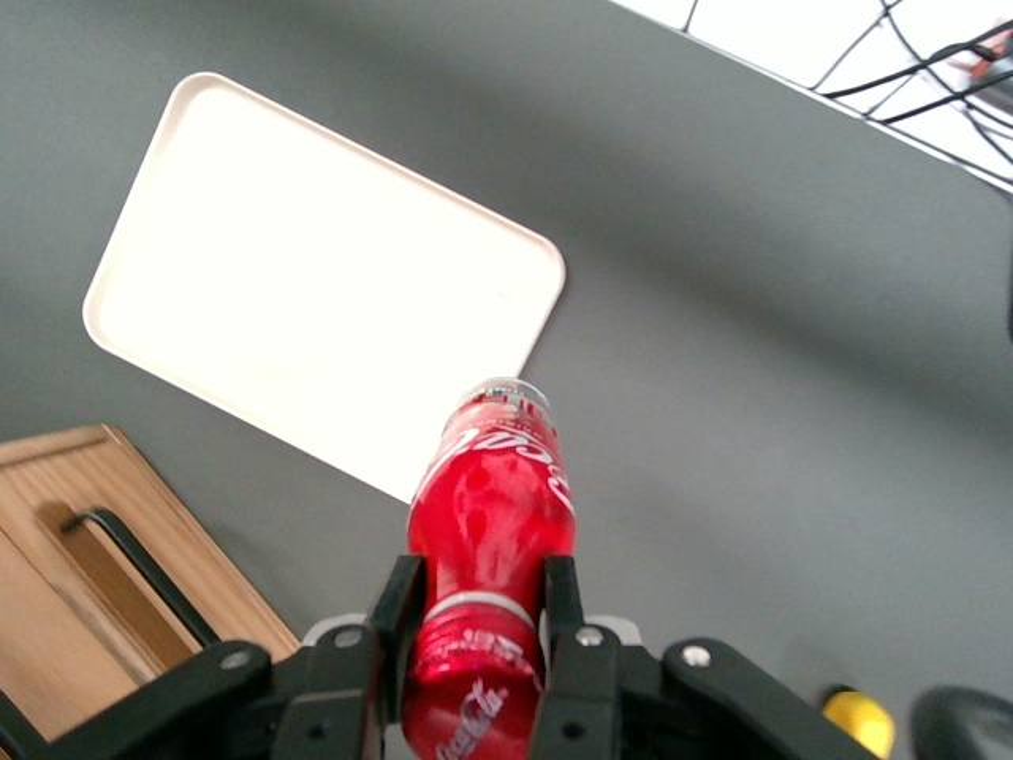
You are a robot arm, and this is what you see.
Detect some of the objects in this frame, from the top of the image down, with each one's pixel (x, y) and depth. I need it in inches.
1. white rectangular tray: [274, 268], 21.7 in
2. wooden drawer cabinet: [81, 629], 15.8 in
3. yellow plastic object: [853, 711], 21.1 in

